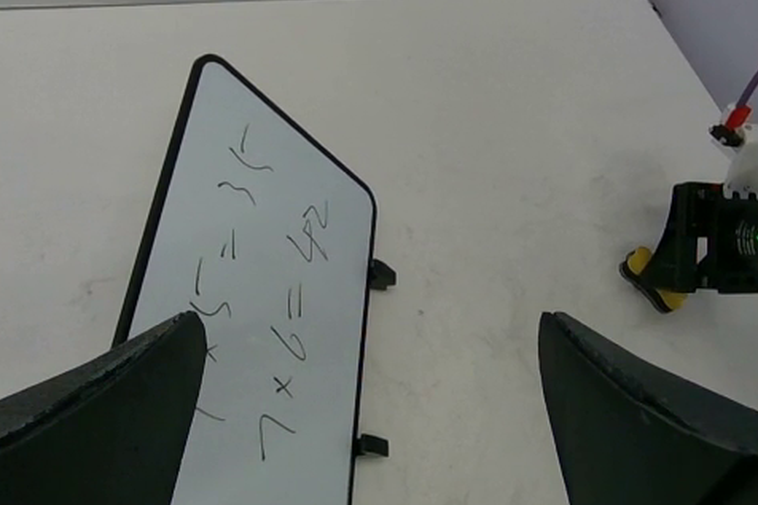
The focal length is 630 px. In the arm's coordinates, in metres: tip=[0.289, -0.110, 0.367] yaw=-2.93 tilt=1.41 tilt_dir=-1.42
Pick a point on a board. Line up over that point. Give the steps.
Board: at (317, 328)
Where the gripper would land: (236, 490)
Offset right in the picture: about 0.047 m
Offset up in the picture: about 0.120 m
Picture right, in the arm's axes = (cos(yaw), sin(yaw)) = (cos(-2.93), sin(-2.93)) = (-0.978, -0.210)
Picture up, in the arm's axes = (-sin(yaw), cos(yaw)) = (0.210, -0.978)
Move = offset right * picture right + offset up * picture up = 0.047 * (-0.978, -0.210) + 0.120 * (0.210, -0.978) = (-0.021, -0.127) m
New position = tip + move = (0.289, -0.110) + (-0.021, -0.127) = (0.268, -0.237) m
Length of the move = sqrt((-0.021)^2 + (-0.127)^2) = 0.129 m
Lined up before moving (within 0.02 m)? 0.129 >= 0.02, so no
